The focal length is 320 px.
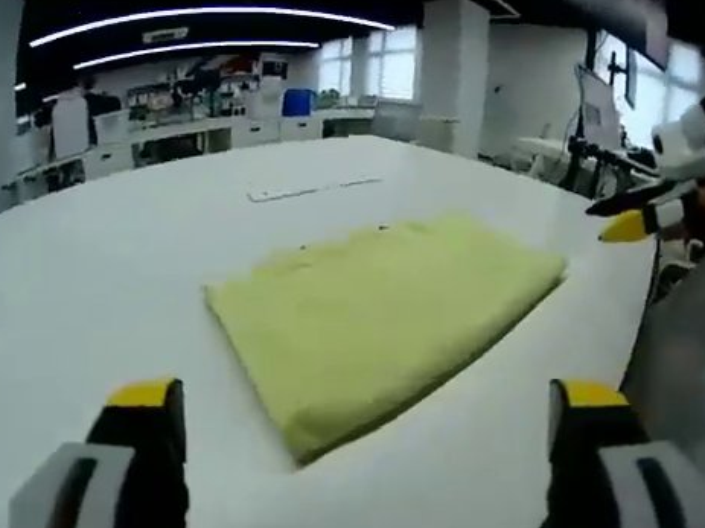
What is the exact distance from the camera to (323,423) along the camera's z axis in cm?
18.2

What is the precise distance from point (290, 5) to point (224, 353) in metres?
6.004

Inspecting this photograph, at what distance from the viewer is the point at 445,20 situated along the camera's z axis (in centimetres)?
361.7

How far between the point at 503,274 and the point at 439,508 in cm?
28.2

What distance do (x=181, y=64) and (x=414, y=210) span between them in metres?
7.071

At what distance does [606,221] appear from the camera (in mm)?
549

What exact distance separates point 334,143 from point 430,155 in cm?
37.6

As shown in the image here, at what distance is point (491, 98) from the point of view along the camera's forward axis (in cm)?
461.0

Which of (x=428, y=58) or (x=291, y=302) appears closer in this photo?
(x=291, y=302)

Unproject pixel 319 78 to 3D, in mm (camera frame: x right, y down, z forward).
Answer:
(-815, -4319, 6576)

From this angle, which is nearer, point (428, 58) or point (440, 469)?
point (440, 469)

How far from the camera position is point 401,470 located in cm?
16.0

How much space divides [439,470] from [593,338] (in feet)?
0.699

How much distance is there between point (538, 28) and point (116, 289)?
5959mm

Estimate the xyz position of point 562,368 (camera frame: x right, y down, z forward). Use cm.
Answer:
(17.7, 9.2, 22.0)

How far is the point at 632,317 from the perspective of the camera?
267 millimetres

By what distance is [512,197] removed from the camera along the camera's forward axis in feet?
2.111

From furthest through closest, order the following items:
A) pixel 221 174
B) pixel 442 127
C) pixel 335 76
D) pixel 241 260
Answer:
1. pixel 335 76
2. pixel 442 127
3. pixel 221 174
4. pixel 241 260

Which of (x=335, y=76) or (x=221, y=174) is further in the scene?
(x=335, y=76)

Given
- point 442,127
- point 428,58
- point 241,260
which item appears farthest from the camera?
point 428,58

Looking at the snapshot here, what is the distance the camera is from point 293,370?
0.221 m

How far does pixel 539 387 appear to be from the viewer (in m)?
0.207

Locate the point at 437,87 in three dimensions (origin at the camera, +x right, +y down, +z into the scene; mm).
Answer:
(1269, -2643, 4175)
